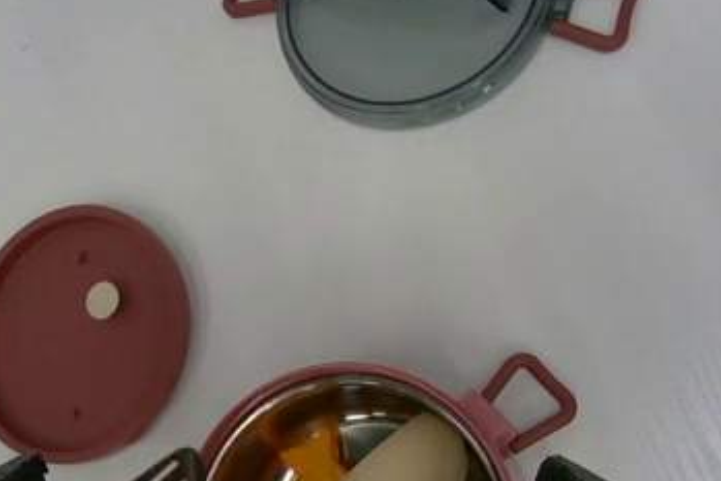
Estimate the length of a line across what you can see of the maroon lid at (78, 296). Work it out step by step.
Actual size ≈ 14.2 cm
Endpoints: (78, 207), (78, 461)
Size in the image = 461 − 207 = 254 px
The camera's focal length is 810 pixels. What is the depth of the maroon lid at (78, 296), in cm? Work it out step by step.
Depth = focal length × actual size ÷ size in the image = 810 × 14.2 ÷ 254 = 45.3 cm
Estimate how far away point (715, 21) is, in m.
0.367
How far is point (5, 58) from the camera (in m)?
0.511
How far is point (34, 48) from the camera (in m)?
0.504
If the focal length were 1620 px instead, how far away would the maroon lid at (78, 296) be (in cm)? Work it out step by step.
Depth = focal length × actual size ÷ size in the image = 1620 × 14.2 ÷ 254 = 90.6 cm
